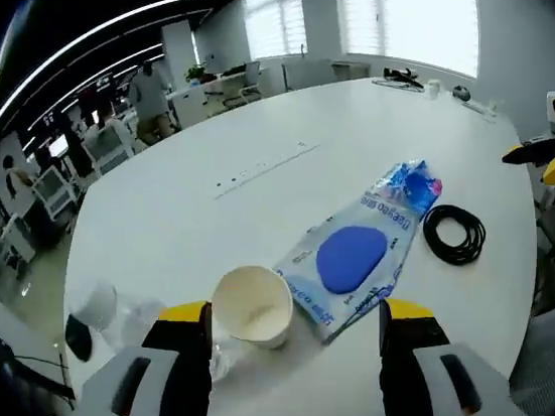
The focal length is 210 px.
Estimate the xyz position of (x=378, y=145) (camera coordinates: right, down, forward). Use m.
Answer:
(0.248, -0.157, 0.473)

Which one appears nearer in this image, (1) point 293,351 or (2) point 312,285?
(1) point 293,351

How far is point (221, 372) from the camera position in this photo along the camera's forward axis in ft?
0.582

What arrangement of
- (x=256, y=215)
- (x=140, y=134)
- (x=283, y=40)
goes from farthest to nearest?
(x=283, y=40), (x=140, y=134), (x=256, y=215)

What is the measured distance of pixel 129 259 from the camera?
321mm

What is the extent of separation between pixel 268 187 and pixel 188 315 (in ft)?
1.085

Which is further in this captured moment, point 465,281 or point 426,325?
point 465,281

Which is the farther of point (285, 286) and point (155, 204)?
point (155, 204)

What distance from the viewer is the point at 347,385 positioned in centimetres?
14.9

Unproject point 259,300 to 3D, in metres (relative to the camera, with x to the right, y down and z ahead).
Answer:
(-0.019, 0.092, 0.198)

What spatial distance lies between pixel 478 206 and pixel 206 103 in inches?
131.09

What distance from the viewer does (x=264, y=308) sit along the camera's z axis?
0.658ft

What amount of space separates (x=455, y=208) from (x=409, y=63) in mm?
2253

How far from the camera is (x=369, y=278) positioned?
0.229 metres

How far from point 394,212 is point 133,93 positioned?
2.725 meters

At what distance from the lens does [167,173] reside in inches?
21.18

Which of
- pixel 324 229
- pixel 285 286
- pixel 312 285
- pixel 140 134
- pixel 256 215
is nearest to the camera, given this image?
pixel 285 286

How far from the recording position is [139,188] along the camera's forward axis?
0.510m

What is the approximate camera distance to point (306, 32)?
2376 millimetres

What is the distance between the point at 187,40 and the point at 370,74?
4.890m

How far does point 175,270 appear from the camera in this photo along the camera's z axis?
292mm

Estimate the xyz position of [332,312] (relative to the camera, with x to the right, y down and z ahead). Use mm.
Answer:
(58, 113, 204)

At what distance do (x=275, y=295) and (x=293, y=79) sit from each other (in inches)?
67.43
